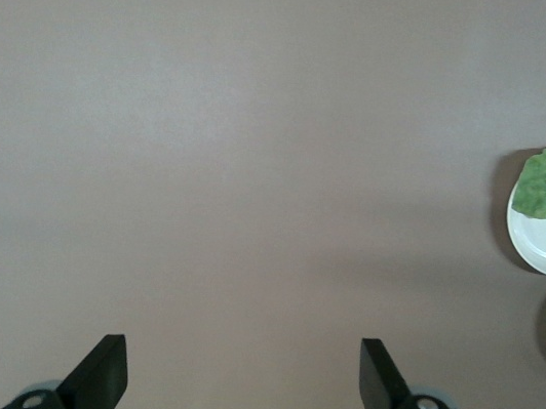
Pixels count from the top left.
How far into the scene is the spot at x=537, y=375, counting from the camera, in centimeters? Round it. 63 centimeters.
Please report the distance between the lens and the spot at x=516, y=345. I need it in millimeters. 625 millimeters.
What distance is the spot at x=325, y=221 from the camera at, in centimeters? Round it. 61 centimeters.
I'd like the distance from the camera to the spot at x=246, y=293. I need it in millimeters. 634 millimeters.
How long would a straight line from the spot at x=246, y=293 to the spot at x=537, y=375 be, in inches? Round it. 19 inches.
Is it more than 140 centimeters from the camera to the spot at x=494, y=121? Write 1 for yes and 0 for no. 0
